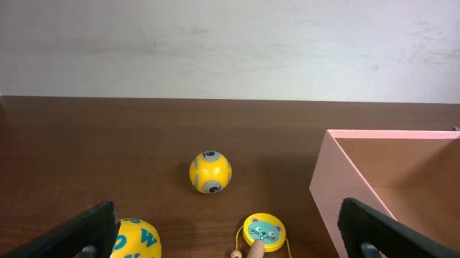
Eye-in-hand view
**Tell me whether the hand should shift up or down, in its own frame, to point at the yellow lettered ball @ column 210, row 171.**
down

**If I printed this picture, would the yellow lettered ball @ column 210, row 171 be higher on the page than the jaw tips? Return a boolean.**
true

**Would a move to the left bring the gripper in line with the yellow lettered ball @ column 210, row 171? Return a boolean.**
true

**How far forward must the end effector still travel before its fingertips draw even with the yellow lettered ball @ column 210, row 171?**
7.0in

